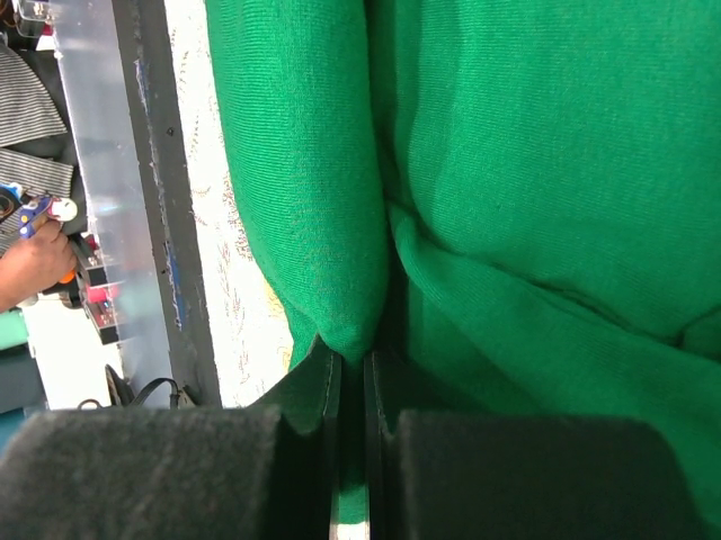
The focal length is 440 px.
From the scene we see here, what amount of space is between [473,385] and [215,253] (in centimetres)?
19.9

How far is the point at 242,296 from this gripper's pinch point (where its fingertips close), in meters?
0.117

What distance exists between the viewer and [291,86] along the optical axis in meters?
0.105

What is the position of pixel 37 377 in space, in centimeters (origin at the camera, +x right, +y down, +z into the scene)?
(-149.8, 47.6, 202.8)

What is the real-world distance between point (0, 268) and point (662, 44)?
0.982 meters

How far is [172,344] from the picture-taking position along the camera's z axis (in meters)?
0.414

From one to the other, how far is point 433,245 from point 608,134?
0.153 feet

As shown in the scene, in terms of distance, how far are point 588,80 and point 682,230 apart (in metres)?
0.031

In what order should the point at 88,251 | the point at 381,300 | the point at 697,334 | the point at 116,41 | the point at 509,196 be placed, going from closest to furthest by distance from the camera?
the point at 697,334 → the point at 509,196 → the point at 381,300 → the point at 116,41 → the point at 88,251

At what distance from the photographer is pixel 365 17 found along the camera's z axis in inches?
4.30

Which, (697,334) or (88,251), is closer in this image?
(697,334)

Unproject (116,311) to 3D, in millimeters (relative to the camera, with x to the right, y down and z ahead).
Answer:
(-384, 57, 692)

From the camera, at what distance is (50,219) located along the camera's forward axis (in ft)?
2.755

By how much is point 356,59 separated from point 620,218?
0.070m

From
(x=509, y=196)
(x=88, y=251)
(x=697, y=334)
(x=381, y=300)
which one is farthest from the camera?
(x=88, y=251)

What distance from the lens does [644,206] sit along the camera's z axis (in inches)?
2.98

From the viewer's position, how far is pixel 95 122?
51.0cm

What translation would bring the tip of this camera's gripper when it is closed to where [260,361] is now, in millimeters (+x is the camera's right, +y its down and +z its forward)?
(-54, 29, 96)

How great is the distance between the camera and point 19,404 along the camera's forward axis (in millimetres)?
2000

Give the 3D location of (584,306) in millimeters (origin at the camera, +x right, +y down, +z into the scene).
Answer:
(45, 6, 89)

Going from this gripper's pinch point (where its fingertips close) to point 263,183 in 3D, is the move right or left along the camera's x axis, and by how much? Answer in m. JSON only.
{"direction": "left", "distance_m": 0.025}

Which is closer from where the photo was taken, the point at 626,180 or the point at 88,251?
the point at 626,180

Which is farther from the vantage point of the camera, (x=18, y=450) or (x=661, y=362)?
(x=661, y=362)

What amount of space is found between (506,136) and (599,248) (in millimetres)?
29

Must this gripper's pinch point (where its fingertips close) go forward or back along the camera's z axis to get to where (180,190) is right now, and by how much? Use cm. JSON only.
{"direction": "forward", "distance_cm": 14.9}

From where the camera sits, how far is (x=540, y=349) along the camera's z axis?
0.092m

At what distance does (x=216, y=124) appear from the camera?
0.226 meters
